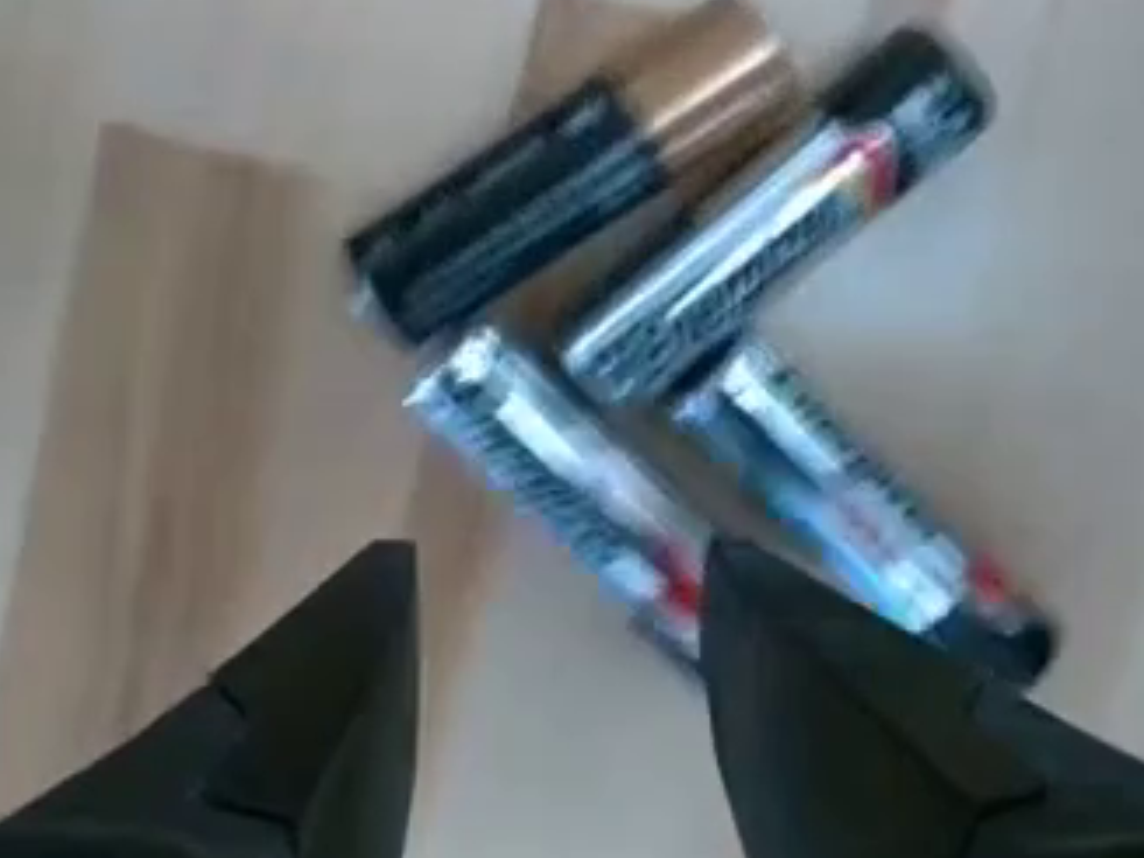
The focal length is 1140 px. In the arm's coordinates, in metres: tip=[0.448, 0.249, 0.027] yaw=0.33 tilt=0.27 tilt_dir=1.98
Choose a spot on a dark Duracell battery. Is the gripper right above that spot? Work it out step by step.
Dark Duracell battery: at (697, 92)
Going straight down, the gripper lands at: (533, 543)
Error right in the image ≈ 0.016 m
Error up in the image ≈ 0.050 m
Image right, in the arm's axes = (cos(yaw), sin(yaw)) = (cos(0.33), sin(0.33)) = (0.946, 0.324)
Image up, in the arm's axes = (-sin(yaw), cos(yaw)) = (-0.324, 0.946)
Move = error right × image right + error up × image up = 0.016 × (0.946, 0.324) + 0.050 × (-0.324, 0.946) = (-0.001, 0.052) m
Target = tip + move = (0.448, 0.249) + (-0.001, 0.052) = (0.447, 0.301) m
Length of the move = √((-0.001)² + 0.052²) = 0.052 m
Lined up (within 0.02 m)? 0.052 ≥ 0.02, so no
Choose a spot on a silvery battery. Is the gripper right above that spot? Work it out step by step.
Silvery battery: at (488, 397)
Going straight down, the gripper lands at: (533, 543)
Error right in the image ≈ -0.005 m
Error up in the image ≈ 0.019 m
Image right, in the arm's axes = (cos(yaw), sin(yaw)) = (cos(0.33), sin(0.33)) = (0.946, 0.324)
Image up, in the arm's axes = (-sin(yaw), cos(yaw)) = (-0.324, 0.946)
Move = error right × image right + error up × image up = -0.005 × (0.946, 0.324) + 0.019 × (-0.324, 0.946) = (-0.011, 0.016) m
Target = tip + move = (0.448, 0.249) + (-0.011, 0.016) = (0.437, 0.265) m
Length of the move = √((-0.011)² + 0.016²) = 0.019 m
Lined up (within 0.02 m)? 0.019 < 0.02, so yes
